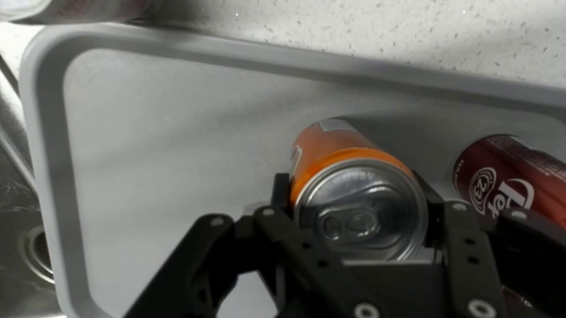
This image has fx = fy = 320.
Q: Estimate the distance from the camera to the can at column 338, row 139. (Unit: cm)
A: 15.3 cm
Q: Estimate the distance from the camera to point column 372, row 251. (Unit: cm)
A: 13.1 cm
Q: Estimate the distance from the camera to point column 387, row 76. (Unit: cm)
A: 21.8 cm
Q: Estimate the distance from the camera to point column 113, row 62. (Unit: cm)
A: 22.6 cm
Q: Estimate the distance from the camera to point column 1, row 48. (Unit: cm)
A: 22.8 cm
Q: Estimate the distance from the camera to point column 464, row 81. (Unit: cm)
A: 21.6 cm
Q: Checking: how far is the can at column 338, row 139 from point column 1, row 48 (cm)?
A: 24.5 cm
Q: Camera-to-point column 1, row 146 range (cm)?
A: 25.7 cm
